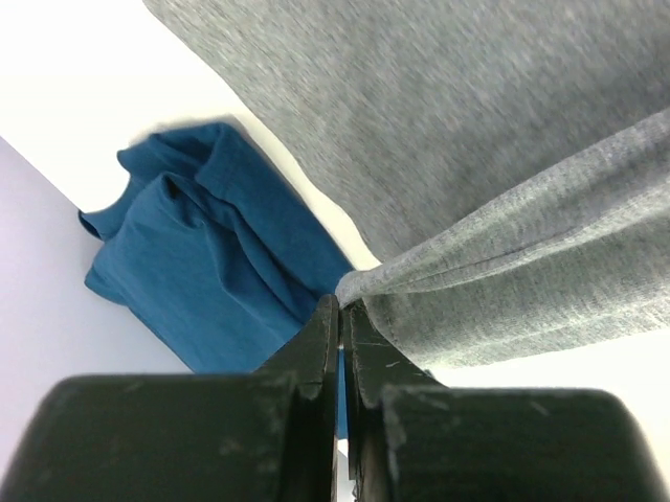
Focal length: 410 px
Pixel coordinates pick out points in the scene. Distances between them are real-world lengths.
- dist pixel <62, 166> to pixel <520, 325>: 0.284 m
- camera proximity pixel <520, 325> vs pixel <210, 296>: pixel <520, 325>
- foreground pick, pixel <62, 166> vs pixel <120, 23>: pixel <120, 23>
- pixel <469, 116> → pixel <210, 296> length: 0.168 m
